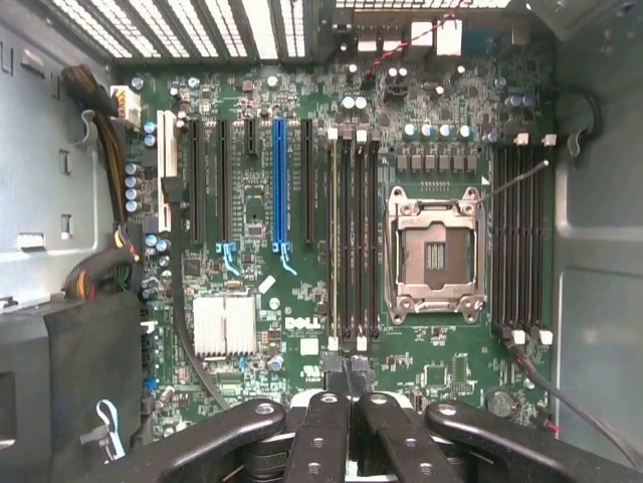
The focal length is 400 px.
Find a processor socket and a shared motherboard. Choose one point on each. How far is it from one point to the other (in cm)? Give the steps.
Processor socket: at (434, 236), depth ≈ 30.1 cm
Shared motherboard: at (345, 228), depth ≈ 30.1 cm
Difference across the image ≈ 6.8 cm
Depth difference = 30.1 − 30.1 = 0.0 cm
Total distance = √(difference across the image² + depth difference²) = √(6.8² + 0.0²) = 6.8 cm
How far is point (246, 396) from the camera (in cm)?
30.6
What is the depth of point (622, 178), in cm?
24.4
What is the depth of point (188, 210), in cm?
30.1
